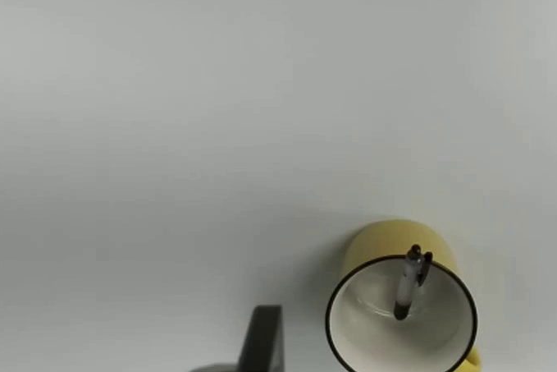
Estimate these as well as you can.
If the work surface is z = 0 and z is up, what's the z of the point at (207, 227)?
0.0cm

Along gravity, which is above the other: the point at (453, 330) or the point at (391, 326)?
the point at (453, 330)

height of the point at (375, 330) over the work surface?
2.9cm

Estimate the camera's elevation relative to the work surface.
40.5cm

